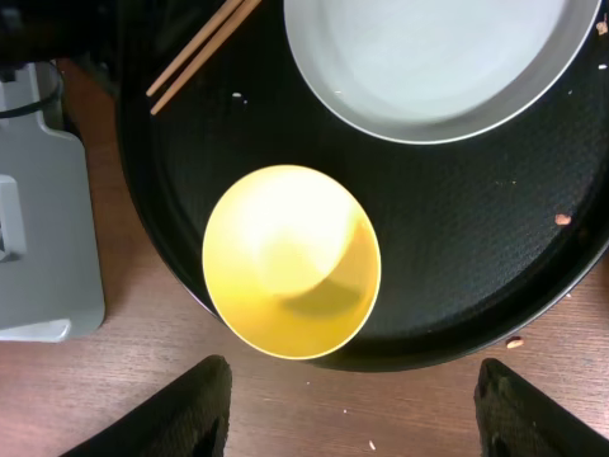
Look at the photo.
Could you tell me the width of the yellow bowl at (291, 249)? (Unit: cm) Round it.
Something like 11 cm.
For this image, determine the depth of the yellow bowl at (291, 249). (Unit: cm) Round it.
I'd estimate 29 cm.
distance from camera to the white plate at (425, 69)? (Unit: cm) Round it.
Around 27 cm.
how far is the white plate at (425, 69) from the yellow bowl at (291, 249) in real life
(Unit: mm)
Close to 150 mm.
